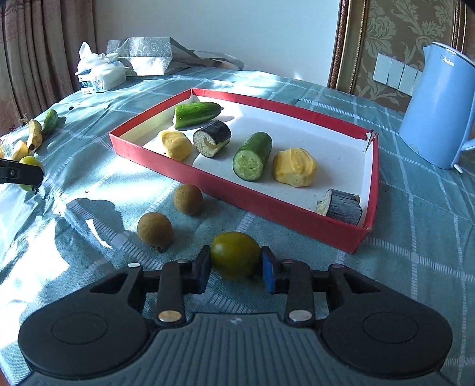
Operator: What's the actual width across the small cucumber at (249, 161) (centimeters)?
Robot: about 3.1 centimeters
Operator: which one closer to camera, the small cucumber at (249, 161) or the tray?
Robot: the small cucumber
